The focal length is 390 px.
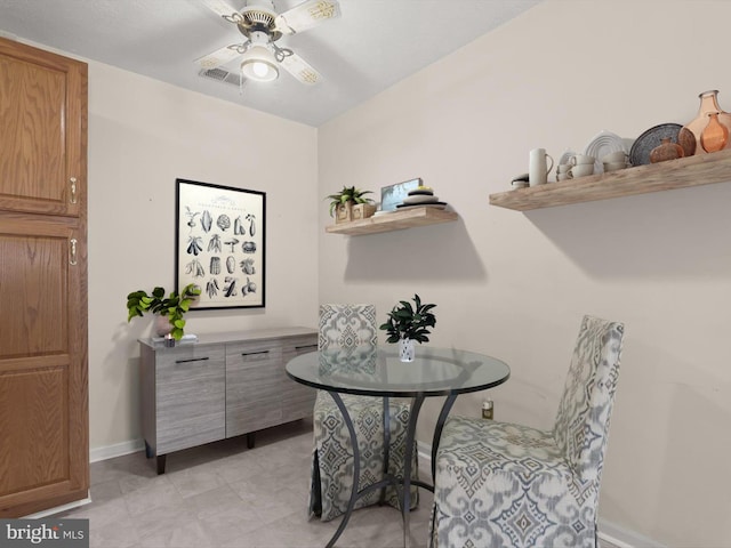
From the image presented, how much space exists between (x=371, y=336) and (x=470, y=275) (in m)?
0.79

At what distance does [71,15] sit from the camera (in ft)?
7.45

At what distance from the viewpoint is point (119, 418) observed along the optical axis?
9.33 feet

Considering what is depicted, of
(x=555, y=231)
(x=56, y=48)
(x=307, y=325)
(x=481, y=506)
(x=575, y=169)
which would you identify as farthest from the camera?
(x=307, y=325)

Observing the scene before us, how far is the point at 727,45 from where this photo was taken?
1.60 m

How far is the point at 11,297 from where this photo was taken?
77.2 inches

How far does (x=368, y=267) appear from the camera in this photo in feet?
10.9

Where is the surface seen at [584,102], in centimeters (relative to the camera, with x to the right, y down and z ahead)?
(114, -90, 202)

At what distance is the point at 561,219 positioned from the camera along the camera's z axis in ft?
6.91

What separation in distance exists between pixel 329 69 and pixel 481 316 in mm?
2079

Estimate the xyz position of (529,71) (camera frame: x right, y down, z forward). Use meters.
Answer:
(0.96, -1.19, 2.26)

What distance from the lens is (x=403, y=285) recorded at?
9.93 feet

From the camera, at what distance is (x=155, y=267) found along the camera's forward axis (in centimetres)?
302

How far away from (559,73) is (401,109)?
123cm

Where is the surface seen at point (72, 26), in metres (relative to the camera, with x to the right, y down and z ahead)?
(-1.80, -1.52, 2.38)

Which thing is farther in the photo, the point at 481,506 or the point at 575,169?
the point at 575,169

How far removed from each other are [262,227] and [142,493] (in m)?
2.17

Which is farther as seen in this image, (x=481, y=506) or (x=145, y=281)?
(x=145, y=281)

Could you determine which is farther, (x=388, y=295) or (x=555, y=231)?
(x=388, y=295)

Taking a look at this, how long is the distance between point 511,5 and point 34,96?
2.64m

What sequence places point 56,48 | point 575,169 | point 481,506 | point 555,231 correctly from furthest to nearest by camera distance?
point 56,48, point 555,231, point 575,169, point 481,506

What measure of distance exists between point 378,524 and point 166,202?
8.89ft

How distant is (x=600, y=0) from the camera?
196cm
